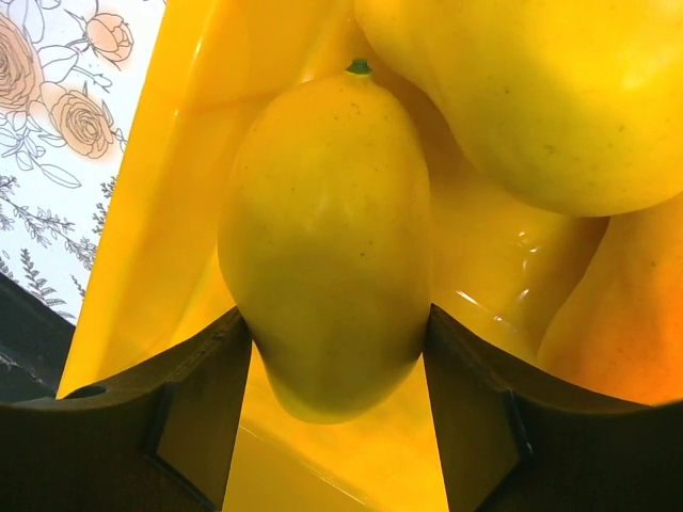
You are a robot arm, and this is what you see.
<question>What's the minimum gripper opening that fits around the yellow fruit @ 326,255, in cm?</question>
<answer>5.8 cm.</answer>
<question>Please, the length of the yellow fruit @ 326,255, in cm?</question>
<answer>10.2 cm.</answer>
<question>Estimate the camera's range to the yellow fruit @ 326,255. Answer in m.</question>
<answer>0.101 m.</answer>
